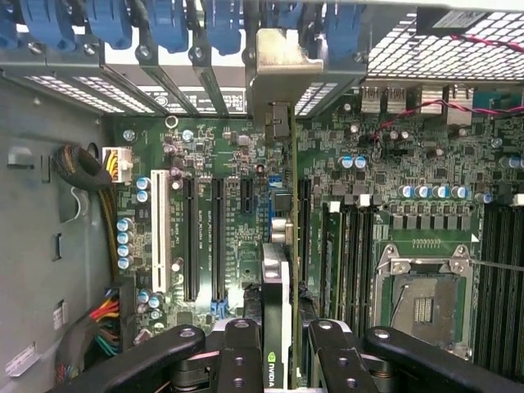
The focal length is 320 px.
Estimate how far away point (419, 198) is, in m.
0.240
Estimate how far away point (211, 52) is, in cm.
12.1
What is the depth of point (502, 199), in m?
0.225
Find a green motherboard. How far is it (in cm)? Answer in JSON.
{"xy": [238, 163], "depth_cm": 23.4}
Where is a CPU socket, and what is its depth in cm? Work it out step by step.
Pixel: (422, 301)
Edges: (374, 296), (470, 301)
Size in pixels = √((470 - 374)² + (301 - 296)²) = 96 px
Actual size ≈ 7.7 cm
Depth = focal length × actual size / size in pixels = 320 × 7.7 / 96 = 25.7 cm
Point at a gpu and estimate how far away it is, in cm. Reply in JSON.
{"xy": [276, 282], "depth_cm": 13.1}
